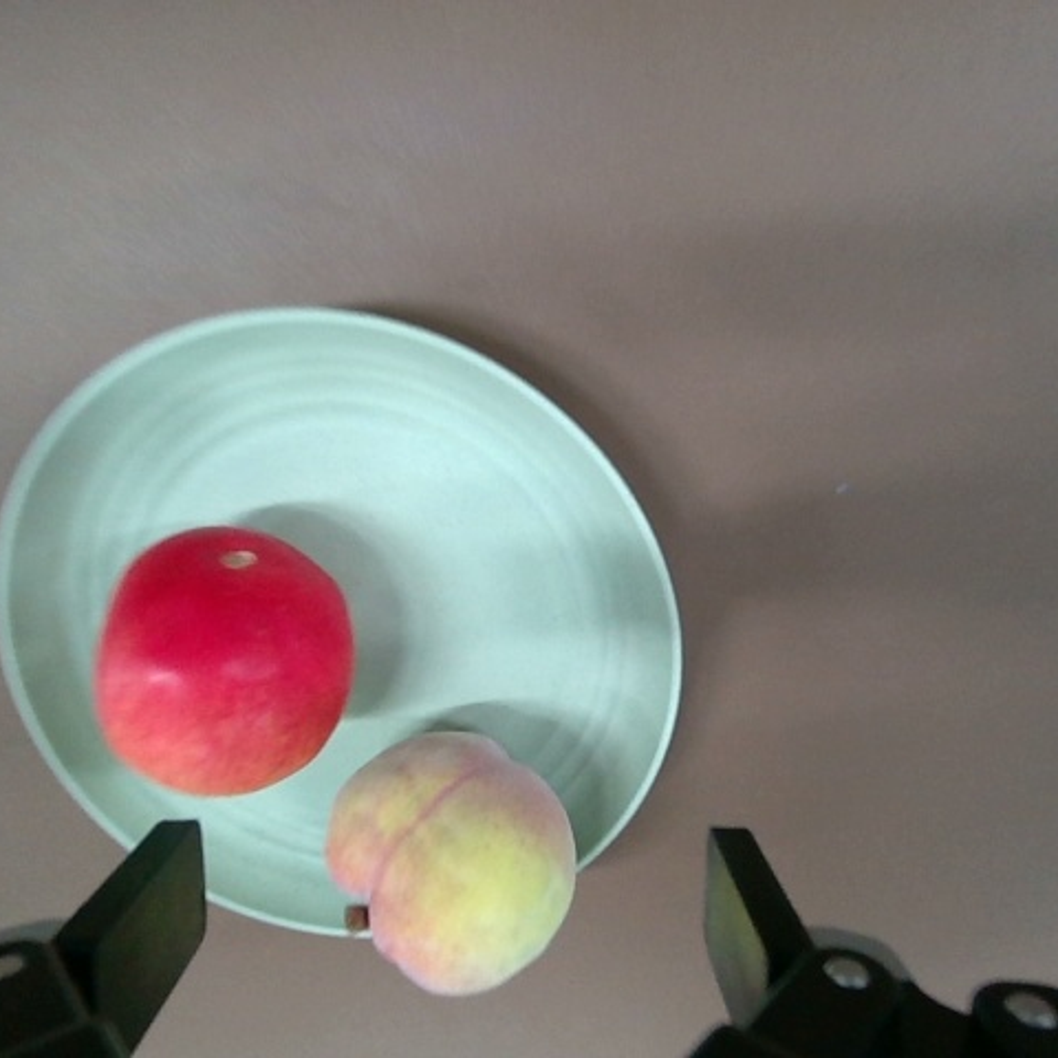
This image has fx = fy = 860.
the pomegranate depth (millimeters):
232
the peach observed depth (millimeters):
238
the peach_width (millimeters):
65
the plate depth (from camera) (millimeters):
286
